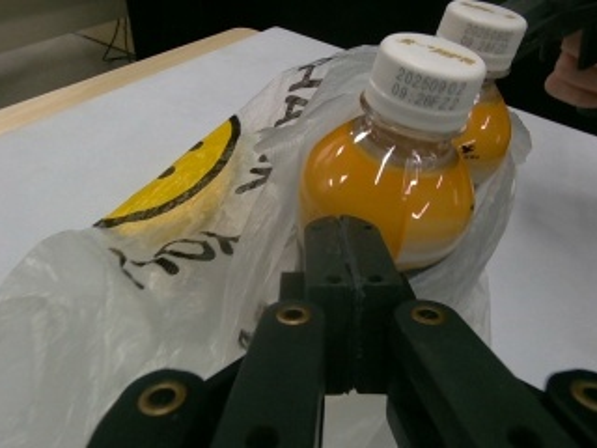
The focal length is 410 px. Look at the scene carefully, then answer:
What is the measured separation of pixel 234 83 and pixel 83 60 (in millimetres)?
1785

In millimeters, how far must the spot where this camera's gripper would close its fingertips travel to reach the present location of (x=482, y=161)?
87

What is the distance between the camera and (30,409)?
0.606ft

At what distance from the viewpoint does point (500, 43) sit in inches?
5.69

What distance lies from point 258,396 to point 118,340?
0.591 feet

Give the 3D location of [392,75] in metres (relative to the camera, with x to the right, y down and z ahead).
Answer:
(0.021, -0.033, 0.089)

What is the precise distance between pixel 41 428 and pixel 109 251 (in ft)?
0.310

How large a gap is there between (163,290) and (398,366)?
17.6 centimetres

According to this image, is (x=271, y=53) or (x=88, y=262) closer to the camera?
(x=88, y=262)

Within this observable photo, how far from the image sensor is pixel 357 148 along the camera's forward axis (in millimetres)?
109

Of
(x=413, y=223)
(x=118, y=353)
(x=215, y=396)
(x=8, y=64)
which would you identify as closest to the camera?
(x=215, y=396)

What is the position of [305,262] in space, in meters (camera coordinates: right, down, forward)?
(0.001, 0.008, 0.090)

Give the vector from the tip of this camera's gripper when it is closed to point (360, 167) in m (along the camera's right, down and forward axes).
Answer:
(0.007, -0.023, -0.006)

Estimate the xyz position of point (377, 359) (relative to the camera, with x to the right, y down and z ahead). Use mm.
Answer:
(16, 27, 79)

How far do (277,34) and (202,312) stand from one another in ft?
1.553

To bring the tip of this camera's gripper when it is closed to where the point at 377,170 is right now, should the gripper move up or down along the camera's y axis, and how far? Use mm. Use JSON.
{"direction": "up", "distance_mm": 21}

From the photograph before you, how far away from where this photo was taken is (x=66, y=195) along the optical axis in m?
0.285

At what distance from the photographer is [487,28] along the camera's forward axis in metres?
0.142

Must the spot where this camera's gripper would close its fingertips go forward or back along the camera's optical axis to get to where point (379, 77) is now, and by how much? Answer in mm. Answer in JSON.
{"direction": "back", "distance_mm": 21}

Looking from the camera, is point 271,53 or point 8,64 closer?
point 271,53

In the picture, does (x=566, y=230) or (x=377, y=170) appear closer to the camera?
(x=377, y=170)

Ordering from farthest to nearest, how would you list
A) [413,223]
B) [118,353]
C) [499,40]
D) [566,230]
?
[566,230], [118,353], [499,40], [413,223]

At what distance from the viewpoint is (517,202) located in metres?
0.355

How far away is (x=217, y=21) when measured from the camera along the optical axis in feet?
3.670

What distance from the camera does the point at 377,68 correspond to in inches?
3.66

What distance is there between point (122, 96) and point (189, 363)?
29.3 cm

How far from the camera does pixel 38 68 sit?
5.706 ft
